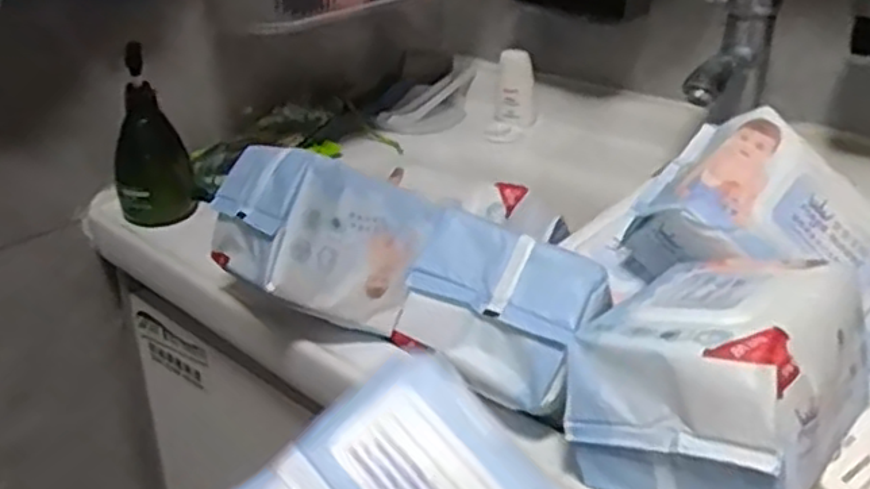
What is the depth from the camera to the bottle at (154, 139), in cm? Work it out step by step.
Edge pixels: (128, 42), (165, 226)
Physical span parallel to the image plane ≈ 16.2 cm
Span in pixels = √((165 − 128)² + (226 − 42)²) = 188 px
Focal length ≈ 830 px
Distance from the camera = focal length × physical span / span in pixels = 830 × 16.2 / 188 = 71.5 cm
